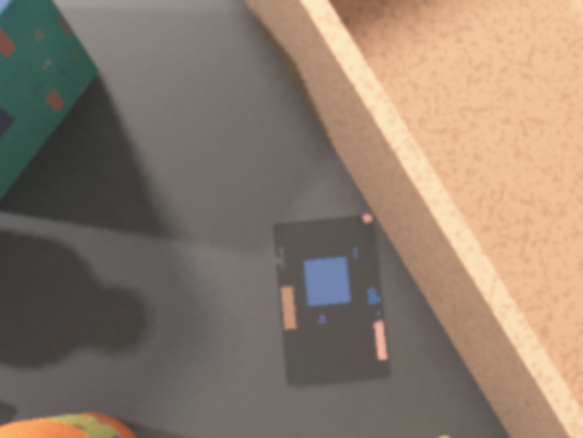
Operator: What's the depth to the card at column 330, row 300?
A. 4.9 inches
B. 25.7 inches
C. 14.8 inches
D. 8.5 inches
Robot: B. 25.7 inches
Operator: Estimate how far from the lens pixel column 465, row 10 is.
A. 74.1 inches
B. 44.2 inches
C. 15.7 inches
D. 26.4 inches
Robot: D. 26.4 inches
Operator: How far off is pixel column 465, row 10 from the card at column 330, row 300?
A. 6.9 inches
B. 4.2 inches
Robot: A. 6.9 inches
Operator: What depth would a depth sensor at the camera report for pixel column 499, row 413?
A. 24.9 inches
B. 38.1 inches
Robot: A. 24.9 inches
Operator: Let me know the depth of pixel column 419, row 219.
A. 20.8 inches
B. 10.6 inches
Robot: A. 20.8 inches
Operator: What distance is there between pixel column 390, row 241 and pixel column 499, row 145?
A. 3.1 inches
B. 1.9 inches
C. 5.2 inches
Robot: A. 3.1 inches
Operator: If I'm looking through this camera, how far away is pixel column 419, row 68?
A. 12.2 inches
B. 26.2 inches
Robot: B. 26.2 inches
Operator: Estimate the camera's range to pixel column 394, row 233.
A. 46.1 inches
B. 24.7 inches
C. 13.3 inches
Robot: B. 24.7 inches
